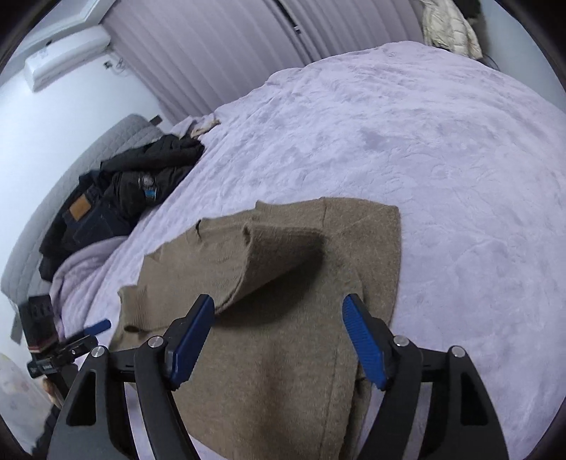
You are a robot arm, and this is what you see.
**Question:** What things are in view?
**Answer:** A brownish long-sleeved garment, a bed with a pale lavender sheet, a black bundle that looks like clothing or a bag, and black gripper parts are in view.

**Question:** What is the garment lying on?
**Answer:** It is lying on a bed covered with a rumpled sheet.

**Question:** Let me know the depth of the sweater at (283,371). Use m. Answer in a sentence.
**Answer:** The depth of the sweater at (283,371) is 0.147 m.

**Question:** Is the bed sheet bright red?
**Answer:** No, the bed sheet is pale lavender.

